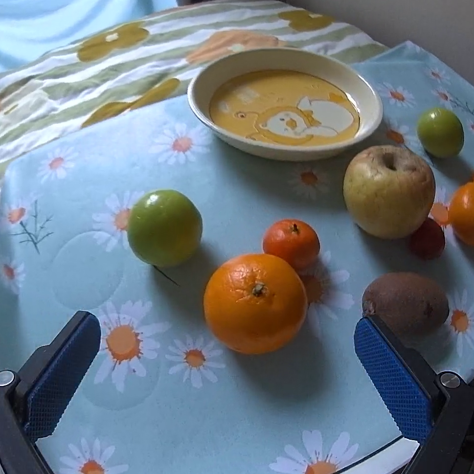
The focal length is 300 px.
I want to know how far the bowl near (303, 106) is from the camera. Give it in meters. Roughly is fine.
0.30 m
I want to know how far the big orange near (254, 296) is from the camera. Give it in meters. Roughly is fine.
0.15 m
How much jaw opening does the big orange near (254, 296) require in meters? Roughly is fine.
0.06 m
